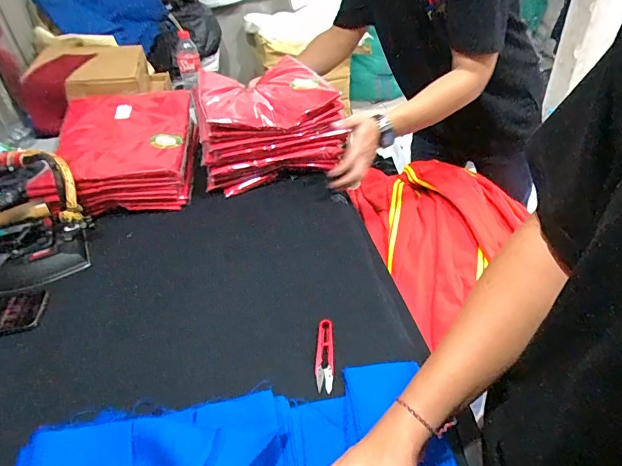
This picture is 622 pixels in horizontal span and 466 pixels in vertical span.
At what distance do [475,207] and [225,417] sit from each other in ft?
2.679

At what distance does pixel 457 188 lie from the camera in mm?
1091

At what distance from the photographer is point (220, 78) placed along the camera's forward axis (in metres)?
1.024

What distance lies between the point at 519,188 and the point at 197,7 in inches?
52.72

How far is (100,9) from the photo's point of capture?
158.4cm

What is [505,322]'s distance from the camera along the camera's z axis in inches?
15.06

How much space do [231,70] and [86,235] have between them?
1.082 meters

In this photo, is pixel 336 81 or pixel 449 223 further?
pixel 336 81

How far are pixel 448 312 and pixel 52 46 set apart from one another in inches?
49.89

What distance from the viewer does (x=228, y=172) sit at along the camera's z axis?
850 millimetres

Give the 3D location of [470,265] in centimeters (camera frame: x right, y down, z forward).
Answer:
(36.7, 7.3, 95.8)

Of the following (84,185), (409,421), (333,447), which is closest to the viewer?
(409,421)

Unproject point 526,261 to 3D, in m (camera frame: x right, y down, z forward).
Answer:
(0.202, 0.027, 0.392)

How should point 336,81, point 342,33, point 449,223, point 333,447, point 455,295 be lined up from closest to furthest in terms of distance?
1. point 333,447
2. point 455,295
3. point 449,223
4. point 342,33
5. point 336,81

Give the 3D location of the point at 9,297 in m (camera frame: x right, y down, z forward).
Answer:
(-0.490, 0.104, 0.693)

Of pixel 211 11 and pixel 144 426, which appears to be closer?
pixel 144 426

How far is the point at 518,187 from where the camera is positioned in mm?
1220

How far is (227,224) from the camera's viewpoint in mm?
883

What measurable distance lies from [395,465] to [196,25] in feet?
5.011

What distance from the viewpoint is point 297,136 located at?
86.2cm

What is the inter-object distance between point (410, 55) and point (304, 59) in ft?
0.956

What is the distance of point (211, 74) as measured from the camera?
102.1 centimetres

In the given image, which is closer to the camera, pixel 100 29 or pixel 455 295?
pixel 455 295
